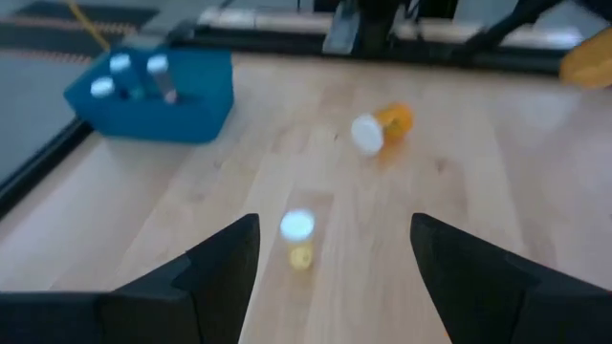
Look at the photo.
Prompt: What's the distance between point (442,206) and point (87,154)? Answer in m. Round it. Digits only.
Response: 0.44

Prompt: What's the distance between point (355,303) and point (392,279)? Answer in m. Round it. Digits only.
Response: 0.04

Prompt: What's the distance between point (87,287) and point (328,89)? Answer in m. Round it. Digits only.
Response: 0.38

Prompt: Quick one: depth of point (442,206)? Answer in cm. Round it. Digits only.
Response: 32

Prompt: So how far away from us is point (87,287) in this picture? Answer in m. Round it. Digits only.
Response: 0.28

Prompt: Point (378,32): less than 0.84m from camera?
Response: Yes.

